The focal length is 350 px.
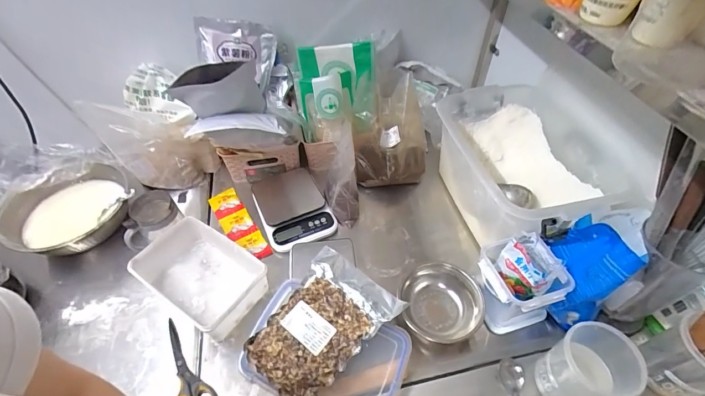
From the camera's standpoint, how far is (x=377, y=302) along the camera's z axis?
574mm

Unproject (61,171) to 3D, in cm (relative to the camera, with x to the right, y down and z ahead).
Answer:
(-62.0, -5.7, 75.0)

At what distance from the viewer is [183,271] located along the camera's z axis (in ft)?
2.218

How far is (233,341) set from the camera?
609 millimetres

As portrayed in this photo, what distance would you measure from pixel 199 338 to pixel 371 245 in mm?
360

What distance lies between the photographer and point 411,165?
774 mm

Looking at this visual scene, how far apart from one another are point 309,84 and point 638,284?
67.0 cm

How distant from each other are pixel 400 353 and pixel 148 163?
64.1cm

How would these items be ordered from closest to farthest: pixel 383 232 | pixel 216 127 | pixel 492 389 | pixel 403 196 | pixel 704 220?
pixel 704 220 < pixel 492 389 < pixel 216 127 < pixel 383 232 < pixel 403 196

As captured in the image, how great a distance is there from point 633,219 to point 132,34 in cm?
119.0

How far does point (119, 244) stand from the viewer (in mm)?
740

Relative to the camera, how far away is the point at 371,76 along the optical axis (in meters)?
0.666

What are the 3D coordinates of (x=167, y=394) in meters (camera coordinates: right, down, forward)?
(-0.292, 0.309, 0.554)

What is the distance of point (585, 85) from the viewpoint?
2.351 ft

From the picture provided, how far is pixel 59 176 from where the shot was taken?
75.3 centimetres

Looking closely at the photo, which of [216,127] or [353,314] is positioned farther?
[216,127]

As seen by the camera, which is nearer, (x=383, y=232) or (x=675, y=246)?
(x=675, y=246)

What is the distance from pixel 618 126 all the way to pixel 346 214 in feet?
1.988

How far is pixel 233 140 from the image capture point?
2.174ft

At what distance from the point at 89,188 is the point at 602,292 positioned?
3.328 feet

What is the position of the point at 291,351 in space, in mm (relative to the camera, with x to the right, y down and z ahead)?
(-90, 228, 522)

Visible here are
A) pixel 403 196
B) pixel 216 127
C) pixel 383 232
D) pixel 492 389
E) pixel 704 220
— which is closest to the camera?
pixel 704 220

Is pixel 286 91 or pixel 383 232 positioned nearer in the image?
pixel 383 232
